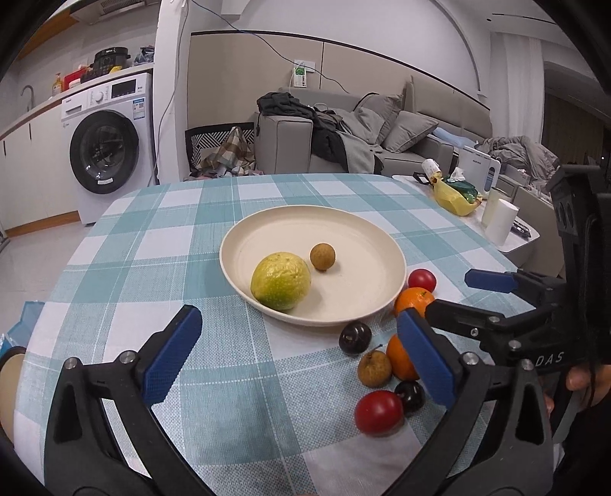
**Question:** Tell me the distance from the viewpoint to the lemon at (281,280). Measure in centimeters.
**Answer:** 17.6

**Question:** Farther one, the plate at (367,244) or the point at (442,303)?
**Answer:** plate at (367,244)

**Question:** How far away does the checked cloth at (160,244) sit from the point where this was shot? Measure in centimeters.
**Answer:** 27.2

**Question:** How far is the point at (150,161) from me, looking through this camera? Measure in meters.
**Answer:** 1.037

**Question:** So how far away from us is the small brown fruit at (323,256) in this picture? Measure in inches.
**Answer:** 9.4

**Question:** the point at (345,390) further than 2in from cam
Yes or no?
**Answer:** yes

